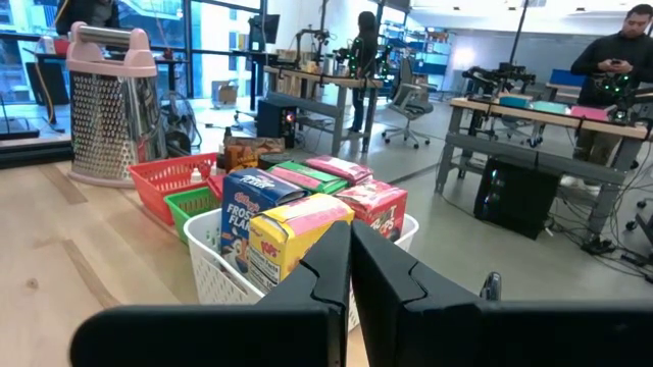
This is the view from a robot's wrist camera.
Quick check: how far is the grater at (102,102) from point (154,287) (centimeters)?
34.8 centimeters
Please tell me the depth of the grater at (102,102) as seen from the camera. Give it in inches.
20.3 inches
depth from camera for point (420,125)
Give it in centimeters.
395.2 centimeters
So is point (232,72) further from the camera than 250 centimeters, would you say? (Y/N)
Y
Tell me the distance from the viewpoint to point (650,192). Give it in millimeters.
2656 millimeters
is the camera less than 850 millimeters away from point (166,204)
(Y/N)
Y
